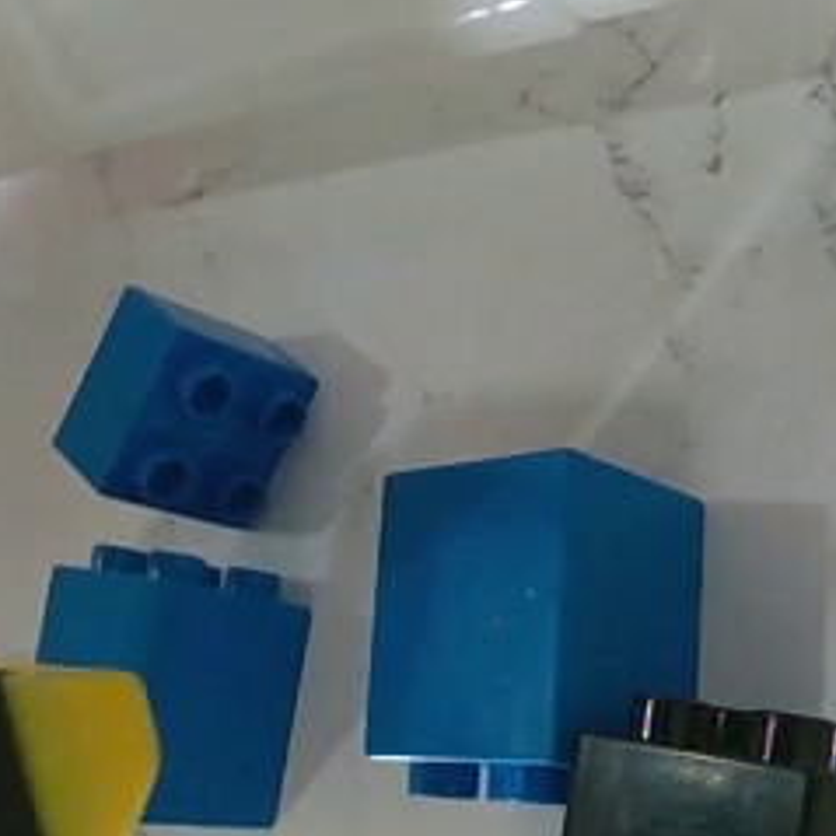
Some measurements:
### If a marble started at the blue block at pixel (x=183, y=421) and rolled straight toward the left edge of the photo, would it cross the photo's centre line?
no

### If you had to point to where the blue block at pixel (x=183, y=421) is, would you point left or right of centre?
left

